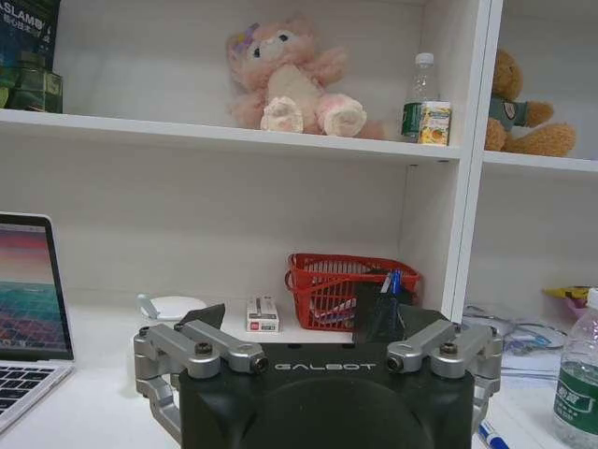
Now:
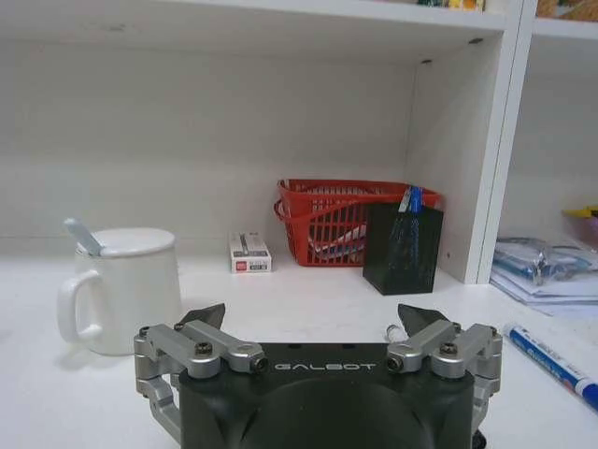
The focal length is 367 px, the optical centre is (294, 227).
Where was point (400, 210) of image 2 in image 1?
[382, 290]
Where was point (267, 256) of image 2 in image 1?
[276, 319]
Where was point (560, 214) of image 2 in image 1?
[540, 293]
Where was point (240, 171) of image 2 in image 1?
[260, 245]
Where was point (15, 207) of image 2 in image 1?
[81, 265]
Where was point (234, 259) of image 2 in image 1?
[249, 320]
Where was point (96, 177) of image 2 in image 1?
[146, 244]
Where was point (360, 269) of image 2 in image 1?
[350, 334]
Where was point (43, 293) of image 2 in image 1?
[104, 338]
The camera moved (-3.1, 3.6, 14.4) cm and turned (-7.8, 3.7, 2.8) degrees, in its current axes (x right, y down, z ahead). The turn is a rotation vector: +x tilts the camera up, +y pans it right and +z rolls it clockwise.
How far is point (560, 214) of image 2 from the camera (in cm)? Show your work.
In image 1: (540, 293)
Lens distortion: small
Corrected for the turn = (540, 293) rotated by (7.8, -3.7, -2.8) degrees = (506, 230)
Disparity in x = 506 - 560 = -54 px
Pixels from centre = 506 - 294 = 212 px
Depth = (focal length · move right - pixels from centre · move ahead) / disparity = (367 · (-3.1) - 212 · 14.4) / (-54) = (-1137.7 - 3052.8) / (-54) = -4190.5 / (-54) = 77.6 cm
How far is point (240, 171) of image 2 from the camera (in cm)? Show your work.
In image 1: (260, 245)
Lens distortion: small
Corrected for the turn = (260, 245) rotated by (7.8, -3.7, -2.8) degrees = (235, 197)
Disparity in y = 197 - 171 = 26 px
Pixels from centre = 197 - 227 = -30 px
Depth = (focal length · move down - pixels from centre · move ahead) / disparity = (367 · 3.6 - (-30) · 14.4) / 26 = (1321.2 - (-432)) / 26 = 1753.2 / 26 = 67.4 cm
